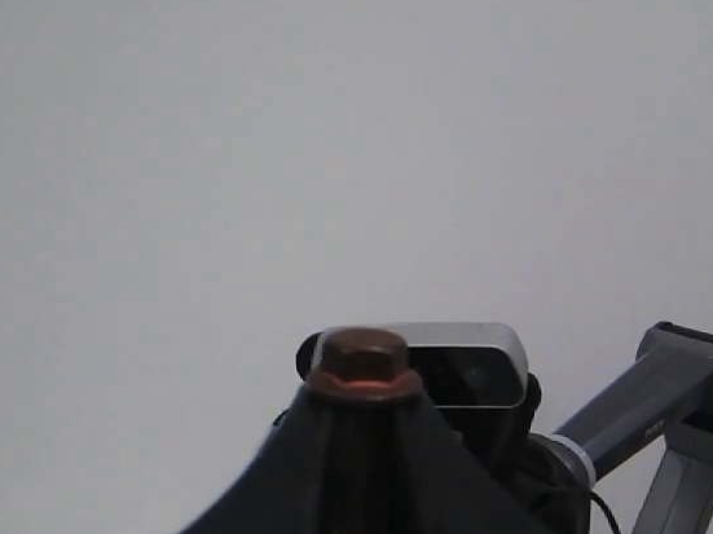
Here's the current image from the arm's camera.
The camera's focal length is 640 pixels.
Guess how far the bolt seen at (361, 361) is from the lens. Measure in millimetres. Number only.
100
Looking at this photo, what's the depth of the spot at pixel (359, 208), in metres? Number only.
0.620
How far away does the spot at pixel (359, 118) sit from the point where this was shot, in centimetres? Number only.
59.7
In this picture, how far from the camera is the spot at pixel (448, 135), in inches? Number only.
23.6
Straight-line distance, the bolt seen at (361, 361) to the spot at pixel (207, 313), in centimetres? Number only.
57.2
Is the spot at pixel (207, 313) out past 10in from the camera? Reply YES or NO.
YES
